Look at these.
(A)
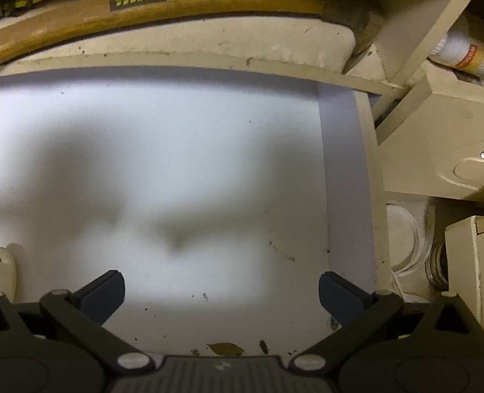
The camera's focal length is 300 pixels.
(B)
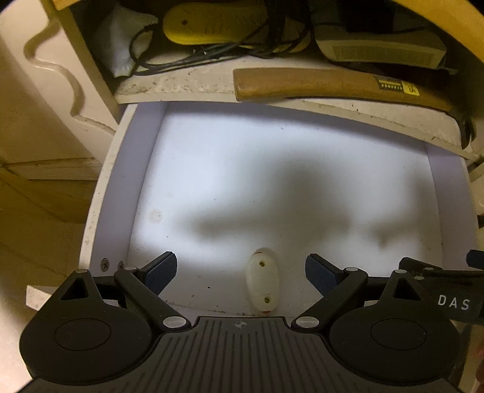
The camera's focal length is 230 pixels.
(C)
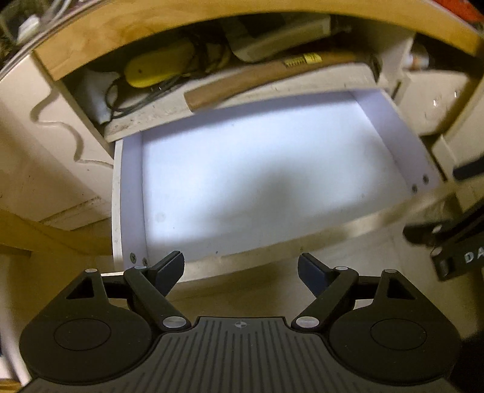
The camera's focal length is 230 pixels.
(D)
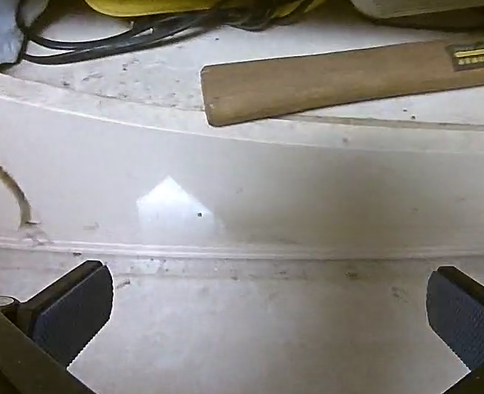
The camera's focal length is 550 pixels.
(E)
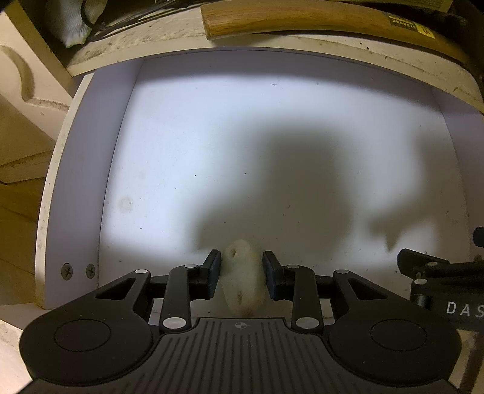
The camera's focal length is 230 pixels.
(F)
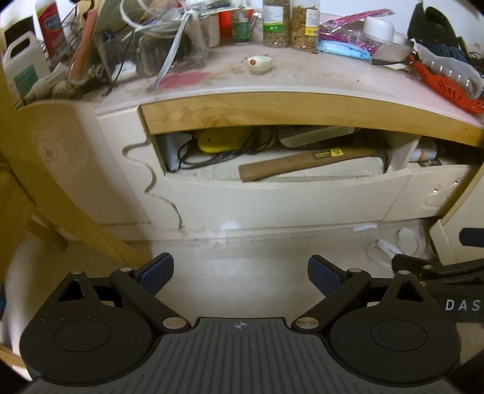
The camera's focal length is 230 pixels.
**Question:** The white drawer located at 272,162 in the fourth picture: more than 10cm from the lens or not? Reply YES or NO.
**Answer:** YES

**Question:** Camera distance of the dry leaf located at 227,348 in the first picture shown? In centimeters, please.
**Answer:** 20.2

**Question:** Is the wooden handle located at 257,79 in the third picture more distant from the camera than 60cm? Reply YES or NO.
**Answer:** NO

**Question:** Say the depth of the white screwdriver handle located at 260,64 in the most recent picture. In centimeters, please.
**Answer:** 25.6

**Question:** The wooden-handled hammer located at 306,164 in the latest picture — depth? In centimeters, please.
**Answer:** 38.8

